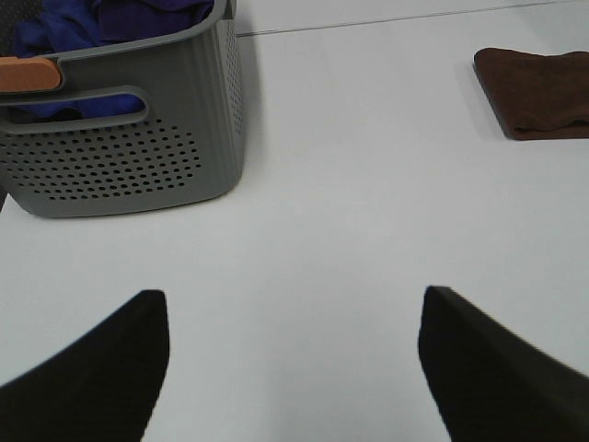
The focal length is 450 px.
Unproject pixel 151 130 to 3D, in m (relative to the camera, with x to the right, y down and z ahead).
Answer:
(-0.120, -0.060, 0.387)

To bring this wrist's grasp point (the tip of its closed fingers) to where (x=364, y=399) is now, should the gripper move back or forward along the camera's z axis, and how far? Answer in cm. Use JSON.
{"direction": "forward", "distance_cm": 22.4}

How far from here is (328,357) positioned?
1.203ft

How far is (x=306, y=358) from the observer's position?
367mm

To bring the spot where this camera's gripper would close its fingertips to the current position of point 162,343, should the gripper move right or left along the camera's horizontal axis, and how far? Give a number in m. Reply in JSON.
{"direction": "left", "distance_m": 0.033}

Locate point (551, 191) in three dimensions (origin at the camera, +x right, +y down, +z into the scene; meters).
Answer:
(0.265, -0.009, 0.469)

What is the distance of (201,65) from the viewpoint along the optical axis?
1.157 ft

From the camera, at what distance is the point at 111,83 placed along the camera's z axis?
34.2 centimetres

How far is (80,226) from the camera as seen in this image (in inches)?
18.30

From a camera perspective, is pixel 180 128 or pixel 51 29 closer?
pixel 180 128

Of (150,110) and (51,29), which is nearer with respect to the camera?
(150,110)

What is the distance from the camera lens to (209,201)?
48.0cm

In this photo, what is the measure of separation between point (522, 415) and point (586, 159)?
1.682 feet

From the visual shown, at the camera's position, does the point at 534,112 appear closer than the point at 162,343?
No

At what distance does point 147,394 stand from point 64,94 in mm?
301

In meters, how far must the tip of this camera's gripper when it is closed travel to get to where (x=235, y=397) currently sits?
0.262

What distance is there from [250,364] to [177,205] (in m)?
0.189

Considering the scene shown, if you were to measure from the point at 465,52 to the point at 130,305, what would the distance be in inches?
25.35

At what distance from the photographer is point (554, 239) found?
0.432 meters

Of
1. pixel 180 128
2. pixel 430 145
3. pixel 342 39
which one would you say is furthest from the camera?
pixel 342 39

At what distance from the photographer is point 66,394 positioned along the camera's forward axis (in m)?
0.071

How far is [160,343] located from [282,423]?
259 mm

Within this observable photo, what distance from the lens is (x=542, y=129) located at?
0.529m

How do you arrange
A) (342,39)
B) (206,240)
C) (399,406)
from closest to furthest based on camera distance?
1. (399,406)
2. (206,240)
3. (342,39)

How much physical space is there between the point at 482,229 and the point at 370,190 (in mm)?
116

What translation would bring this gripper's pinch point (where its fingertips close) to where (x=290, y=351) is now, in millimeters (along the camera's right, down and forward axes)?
(-2, 91, 251)

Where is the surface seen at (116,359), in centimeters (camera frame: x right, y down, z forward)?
(-3.4, 3.0, 8.8)
